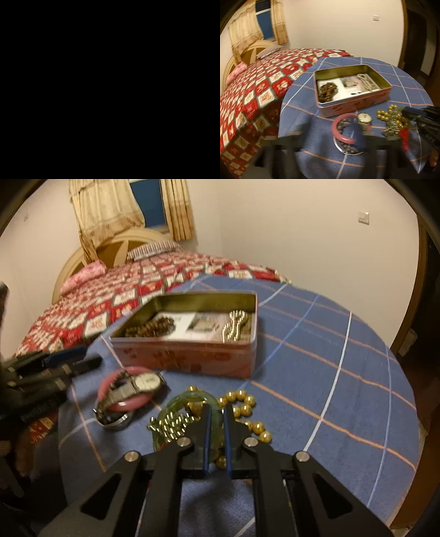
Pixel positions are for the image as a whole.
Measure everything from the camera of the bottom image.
1. Along the viewing direction, how far away is pixel column 283, row 331? Round it.
roughly 10 inches
2. Along the viewing direction, how far away is the blue checked cloth at column 330, row 372? Round it.
roughly 7 inches
3. Along the viewing direction, how far away is pixel column 330, row 351? Round it.
roughly 8 inches
